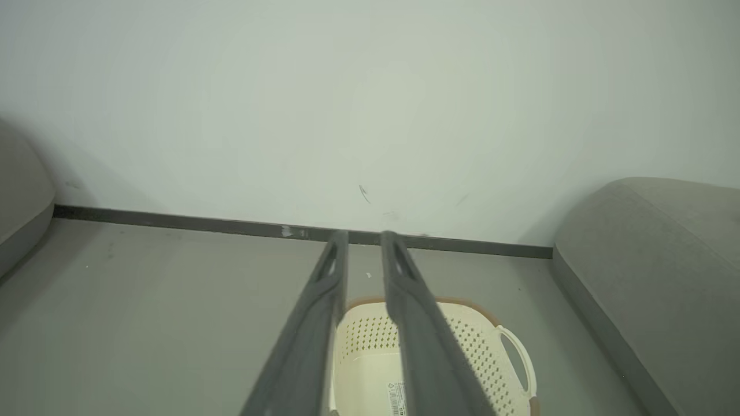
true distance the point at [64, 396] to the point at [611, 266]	99.4 centimeters
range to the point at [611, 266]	54.8 centimeters
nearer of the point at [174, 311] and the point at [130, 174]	The point at [174, 311]
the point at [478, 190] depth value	68.1 centimeters
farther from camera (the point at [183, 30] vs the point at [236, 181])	The point at [236, 181]
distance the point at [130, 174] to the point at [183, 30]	37.1 centimeters
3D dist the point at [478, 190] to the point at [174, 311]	70.5 centimeters
